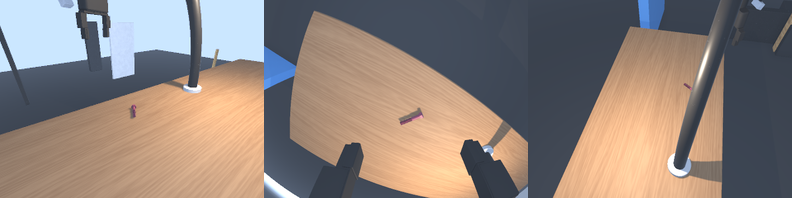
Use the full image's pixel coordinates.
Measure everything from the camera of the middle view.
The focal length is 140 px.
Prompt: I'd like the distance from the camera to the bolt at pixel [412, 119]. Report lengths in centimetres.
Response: Close to 41.5 centimetres.

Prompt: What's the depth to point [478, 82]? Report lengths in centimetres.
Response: 104.5 centimetres.

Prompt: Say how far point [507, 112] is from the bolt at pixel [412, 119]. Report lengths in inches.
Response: 53.7 inches

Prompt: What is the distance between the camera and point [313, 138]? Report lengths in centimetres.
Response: Approximately 50.6 centimetres.

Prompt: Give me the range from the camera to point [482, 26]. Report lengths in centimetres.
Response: The camera is 85.3 centimetres from point [482, 26].

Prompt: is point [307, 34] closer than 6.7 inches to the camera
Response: no

